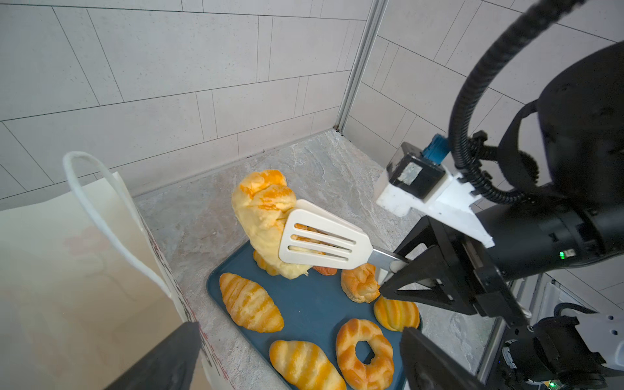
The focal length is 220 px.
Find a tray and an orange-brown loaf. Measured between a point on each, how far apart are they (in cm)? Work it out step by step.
Tray: at (310, 299), depth ≈ 43.8 cm
Orange-brown loaf: at (365, 377), depth ≈ 35.9 cm
Offset in the image plane ≈ 12.4 cm
Depth offset = 43.8 − 35.9 = 7.9 cm
Total distance = √(offset in the image plane² + depth offset²) = √(12.4² + 7.9²) = 14.7 cm
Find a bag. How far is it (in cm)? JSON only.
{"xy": [94, 302], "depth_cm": 28.3}
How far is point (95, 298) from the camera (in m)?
0.281
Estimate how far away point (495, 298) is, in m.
0.156
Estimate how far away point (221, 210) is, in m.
0.537
